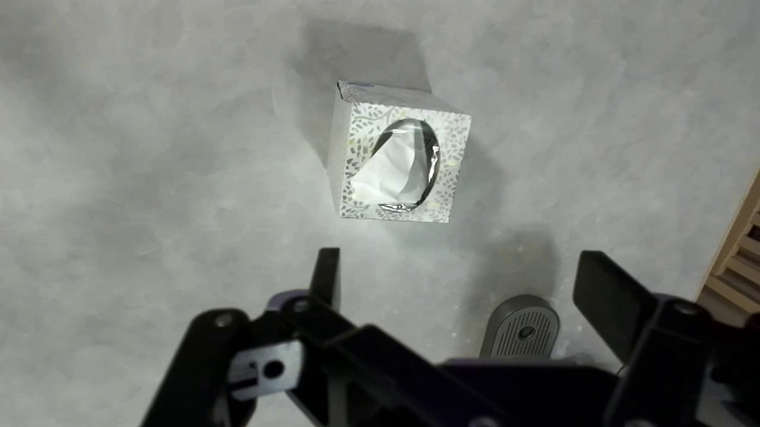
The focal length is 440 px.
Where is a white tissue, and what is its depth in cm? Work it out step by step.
Position in the image: (389, 181)
Opposite edges: (388, 139), (389, 203)
Apparent span = √((389 - 388)² + (203 - 139)²) = 64 px
Actual span ≈ 5.8 cm
Depth = focal length · actual span / apparent span = 440 · 5.8 / 64 = 39.9 cm
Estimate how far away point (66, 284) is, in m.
0.533
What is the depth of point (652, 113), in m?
0.582
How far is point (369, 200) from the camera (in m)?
0.370
